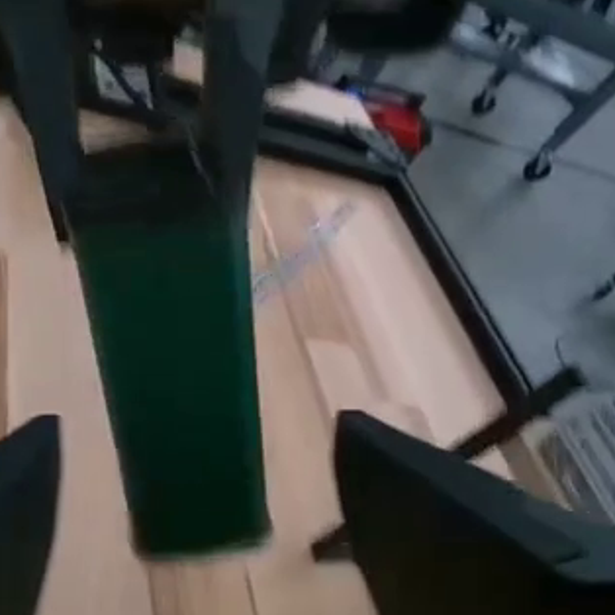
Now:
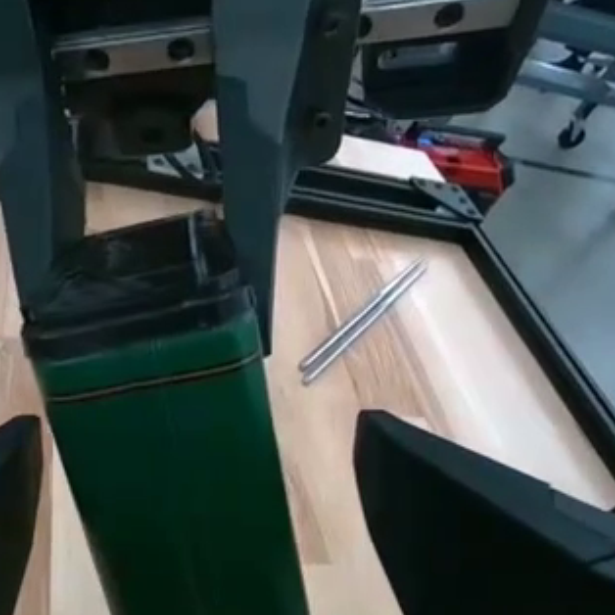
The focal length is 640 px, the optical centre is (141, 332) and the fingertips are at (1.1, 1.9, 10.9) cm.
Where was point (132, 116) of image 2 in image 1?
[123, 37]
